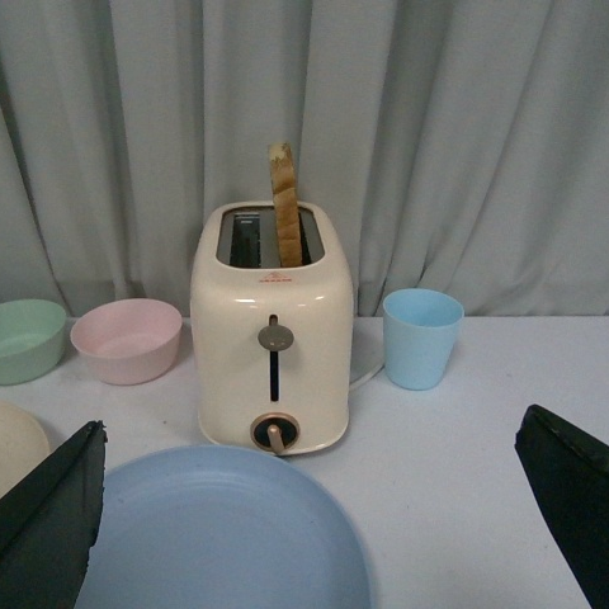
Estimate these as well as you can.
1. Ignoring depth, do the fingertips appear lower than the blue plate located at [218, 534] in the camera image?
No.
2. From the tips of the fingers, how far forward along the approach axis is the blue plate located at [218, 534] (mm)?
The blue plate located at [218, 534]: 159 mm.
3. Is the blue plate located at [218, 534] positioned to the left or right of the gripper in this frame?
Left, that's it.
